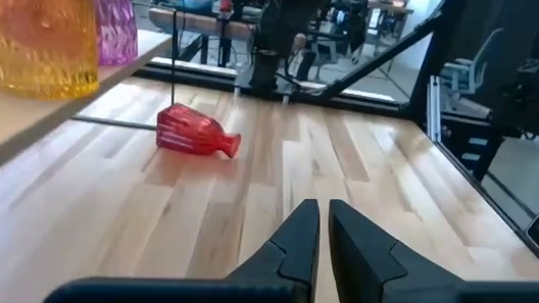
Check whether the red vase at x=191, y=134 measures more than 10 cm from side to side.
No
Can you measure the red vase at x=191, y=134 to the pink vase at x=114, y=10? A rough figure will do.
Around 20 cm
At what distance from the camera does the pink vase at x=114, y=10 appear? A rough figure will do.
Around 29 cm
